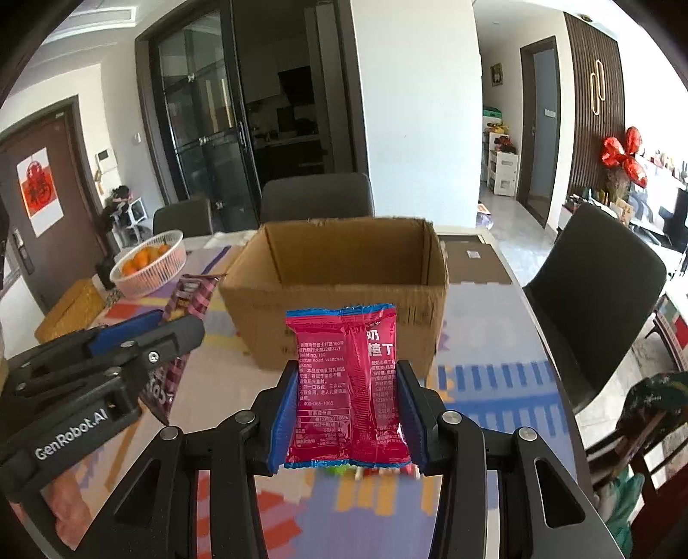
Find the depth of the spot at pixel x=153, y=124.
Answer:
122.0 cm.
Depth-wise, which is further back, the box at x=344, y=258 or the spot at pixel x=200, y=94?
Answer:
The spot at pixel x=200, y=94.
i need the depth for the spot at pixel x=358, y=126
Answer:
112.5 cm.
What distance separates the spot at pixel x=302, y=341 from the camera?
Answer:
11.6 cm.
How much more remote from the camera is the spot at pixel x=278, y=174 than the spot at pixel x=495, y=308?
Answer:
286.7 cm.
